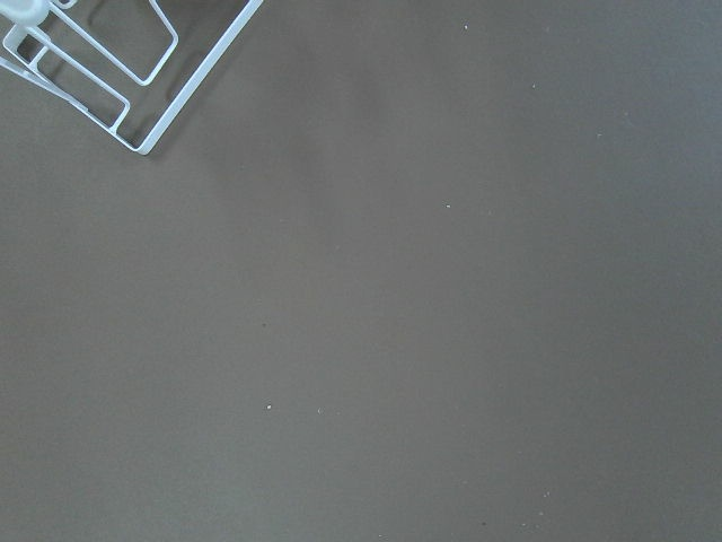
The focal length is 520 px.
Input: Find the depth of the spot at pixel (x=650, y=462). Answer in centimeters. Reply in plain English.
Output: The camera sees the spot at pixel (x=650, y=462) at a depth of 39.3 cm.
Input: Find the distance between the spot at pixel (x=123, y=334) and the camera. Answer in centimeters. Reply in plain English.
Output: From the lens, the spot at pixel (x=123, y=334) is about 40.1 cm away.
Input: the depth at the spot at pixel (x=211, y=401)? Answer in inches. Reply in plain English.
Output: The z-distance from the camera to the spot at pixel (x=211, y=401) is 15.8 in.
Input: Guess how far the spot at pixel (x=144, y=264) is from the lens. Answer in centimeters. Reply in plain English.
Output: The spot at pixel (x=144, y=264) has a depth from the camera of 39.9 cm.
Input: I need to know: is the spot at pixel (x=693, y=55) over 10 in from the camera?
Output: Yes
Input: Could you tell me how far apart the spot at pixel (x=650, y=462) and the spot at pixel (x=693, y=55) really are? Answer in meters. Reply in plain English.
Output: The direct distance between the spot at pixel (x=650, y=462) and the spot at pixel (x=693, y=55) works out to 0.303 m.
